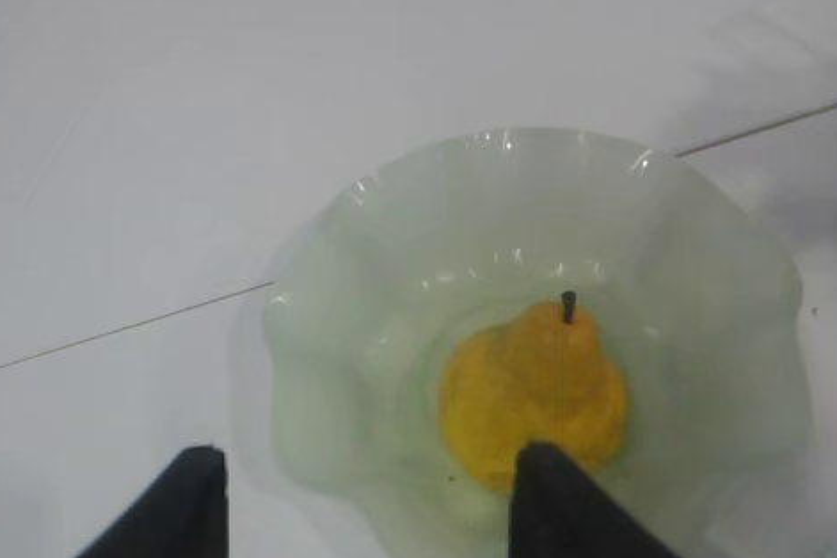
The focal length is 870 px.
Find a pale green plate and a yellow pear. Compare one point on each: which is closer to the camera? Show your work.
Pale green plate: pixel (470, 230), depth ≈ 43.5 cm
Yellow pear: pixel (525, 381), depth ≈ 32.4 cm
Compare the depths: 32.4 < 43.5
Closer to the camera: yellow pear
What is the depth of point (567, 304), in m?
0.317
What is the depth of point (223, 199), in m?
0.513
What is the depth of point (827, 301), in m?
0.402
